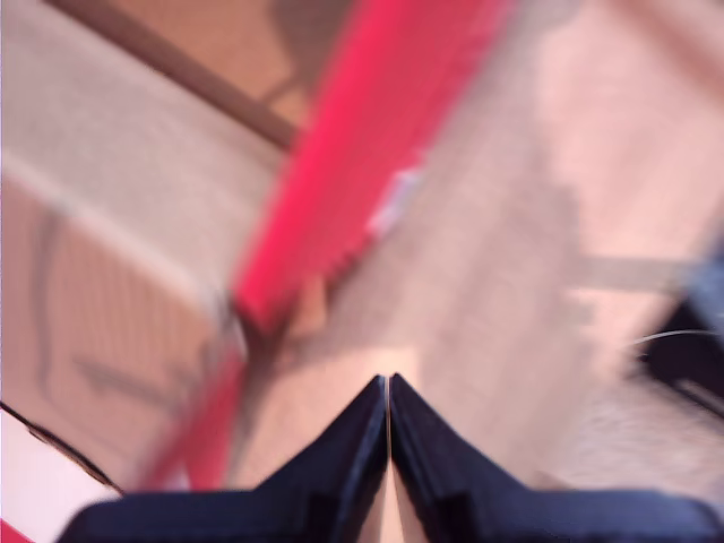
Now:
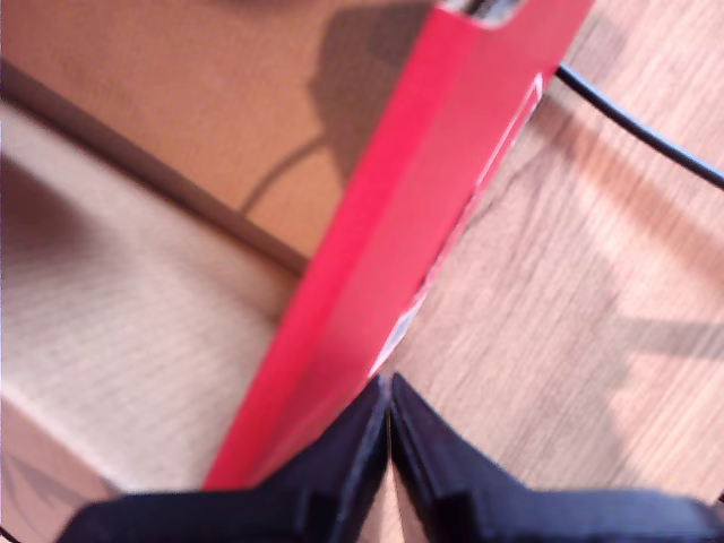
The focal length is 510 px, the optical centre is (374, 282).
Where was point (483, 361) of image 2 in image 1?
[462, 182]
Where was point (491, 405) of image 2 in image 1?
[469, 226]
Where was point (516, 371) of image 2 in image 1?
[493, 189]
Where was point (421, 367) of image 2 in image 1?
[401, 193]
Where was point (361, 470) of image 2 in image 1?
on the gripper
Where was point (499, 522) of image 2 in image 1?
on the gripper
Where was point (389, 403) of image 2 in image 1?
on the gripper
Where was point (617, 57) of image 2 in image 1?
out of view
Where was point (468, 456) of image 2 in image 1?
on the gripper
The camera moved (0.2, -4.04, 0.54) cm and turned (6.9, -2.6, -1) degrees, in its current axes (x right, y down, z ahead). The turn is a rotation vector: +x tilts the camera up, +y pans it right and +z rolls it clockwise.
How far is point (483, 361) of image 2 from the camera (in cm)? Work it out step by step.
In image 1: (462, 182)
Lens distortion: small
Without the rotation = (462, 182) rotated by (-6.9, 2.6, 1) degrees = (486, 246)
Disparity in y = 246 − 361 = -115 px
Pixels from centre = 246 − 282 = -36 px
Depth = (focal length × move down − pixels from centre × move ahead) ÷ disparity = (510 × (-4.04) − (-36) × 0.54) ÷ (-115) = (-2060.4 − (-19.44)) ÷ (-115) = -2040.96 ÷ (-115) = 17.7 cm
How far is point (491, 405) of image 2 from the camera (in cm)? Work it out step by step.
In image 1: (469, 226)
Lens distortion: small
Without the rotation = (469, 226) rotated by (-6.9, 2.6, 1) degrees = (493, 289)
Disparity in y = 289 − 405 = -116 px
Pixels from centre = 289 − 282 = 7 px
Depth = (focal length × move down − pixels from centre × move ahead) ÷ disparity = (510 × (-4.04) − 7 × 0.54) ÷ (-116) = (-2060.4 − 3.78) ÷ (-116) = -2064.18 ÷ (-116) = 17.8 cm
